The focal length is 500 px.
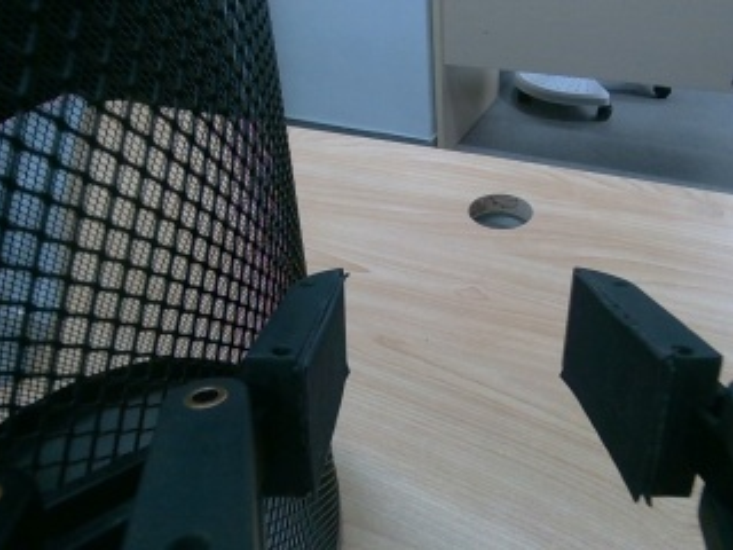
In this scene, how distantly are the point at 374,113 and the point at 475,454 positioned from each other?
1626 millimetres

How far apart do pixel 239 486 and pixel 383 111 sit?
175.1 cm

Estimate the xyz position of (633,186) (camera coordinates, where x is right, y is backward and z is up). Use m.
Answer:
(0.221, -0.392, 0.073)

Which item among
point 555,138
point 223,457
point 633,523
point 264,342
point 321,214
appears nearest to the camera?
point 223,457

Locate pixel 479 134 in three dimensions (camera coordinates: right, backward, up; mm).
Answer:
(423, -1813, 523)

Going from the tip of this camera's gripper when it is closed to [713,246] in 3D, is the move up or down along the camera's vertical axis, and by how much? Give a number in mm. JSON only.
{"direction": "up", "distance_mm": 27}

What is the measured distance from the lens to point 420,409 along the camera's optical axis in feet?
0.844

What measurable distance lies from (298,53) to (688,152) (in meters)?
1.348

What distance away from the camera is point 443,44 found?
147.8 centimetres

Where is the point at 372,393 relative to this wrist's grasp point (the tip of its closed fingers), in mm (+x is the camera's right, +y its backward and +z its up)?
(-16, -159, -57)

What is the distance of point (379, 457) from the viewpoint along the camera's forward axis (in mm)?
241

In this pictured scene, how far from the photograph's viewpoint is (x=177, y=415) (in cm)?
6.3

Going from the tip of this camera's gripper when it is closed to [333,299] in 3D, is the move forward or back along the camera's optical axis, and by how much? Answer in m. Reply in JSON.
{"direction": "back", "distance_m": 0.019}

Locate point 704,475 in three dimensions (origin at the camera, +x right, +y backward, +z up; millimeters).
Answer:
(47, -65, -28)

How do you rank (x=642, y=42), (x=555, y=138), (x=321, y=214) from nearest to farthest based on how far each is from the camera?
1. (x=321, y=214)
2. (x=642, y=42)
3. (x=555, y=138)

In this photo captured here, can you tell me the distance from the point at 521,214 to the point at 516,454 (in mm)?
207

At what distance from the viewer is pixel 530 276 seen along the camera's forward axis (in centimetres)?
32.4

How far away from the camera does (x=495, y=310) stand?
0.304 metres

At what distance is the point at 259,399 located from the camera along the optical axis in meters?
0.072

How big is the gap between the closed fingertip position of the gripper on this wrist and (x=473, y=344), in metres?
0.182

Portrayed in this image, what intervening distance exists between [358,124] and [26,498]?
1821 millimetres

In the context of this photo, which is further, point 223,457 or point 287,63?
point 287,63

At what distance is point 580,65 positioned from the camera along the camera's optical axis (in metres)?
1.299

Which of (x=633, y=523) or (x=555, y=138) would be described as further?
(x=555, y=138)

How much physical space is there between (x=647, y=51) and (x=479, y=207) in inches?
44.39

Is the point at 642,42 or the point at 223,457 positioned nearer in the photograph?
the point at 223,457

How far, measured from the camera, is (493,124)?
186.5 cm
